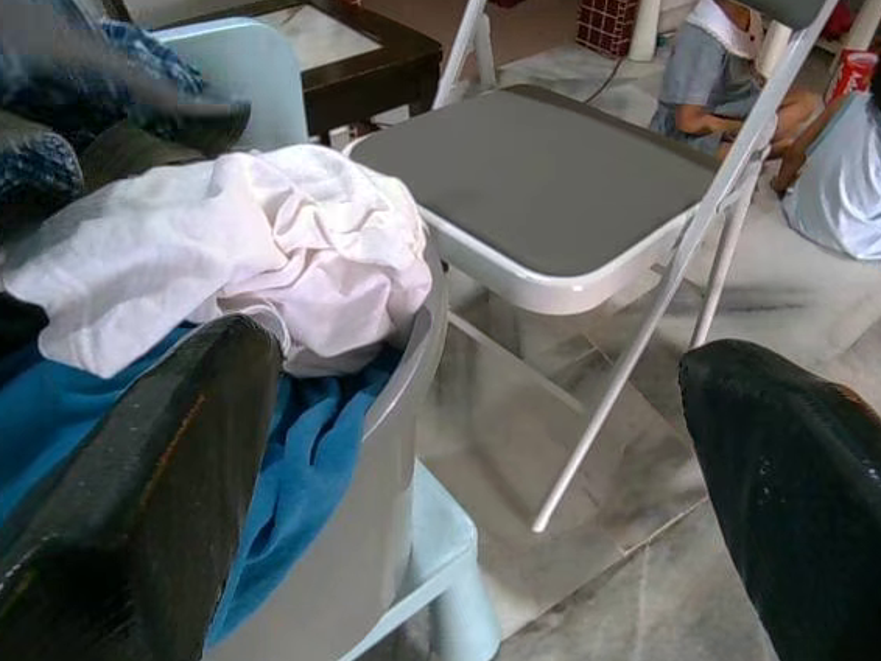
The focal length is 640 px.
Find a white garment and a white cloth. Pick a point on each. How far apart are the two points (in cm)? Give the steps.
White garment: at (293, 237), depth ≈ 27.2 cm
White cloth: at (743, 42), depth ≈ 129.2 cm
Offset in the image plane ≈ 88.1 cm
Depth offset = 129.2 − 27.2 = 102.0 cm
Distance = √(offset in the image plane² + depth offset²) = √(88.1² + 102.0²) = 134.8 cm
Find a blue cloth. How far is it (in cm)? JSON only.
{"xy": [38, 403], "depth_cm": 22.6}
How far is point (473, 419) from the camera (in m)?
1.003
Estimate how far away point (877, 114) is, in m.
1.126
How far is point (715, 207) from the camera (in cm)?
68.0
